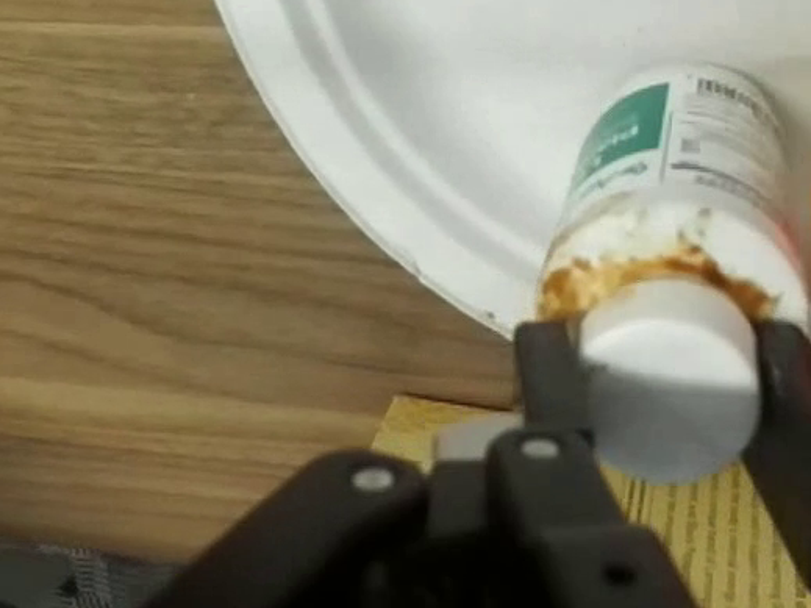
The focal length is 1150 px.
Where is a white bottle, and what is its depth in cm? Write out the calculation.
Position in the image: (675, 264)
Edge pixels: (557, 233), (806, 312)
Size in the image = sqrt((806 - 557)^2 + (312 - 233)^2) = 261 px
True size: about 3.9 cm
Depth = focal length * true size / size in the image = 1150 * 3.9 / 261 = 17.2 cm
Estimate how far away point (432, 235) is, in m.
0.252
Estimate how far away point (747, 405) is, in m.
0.157
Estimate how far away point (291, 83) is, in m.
0.240
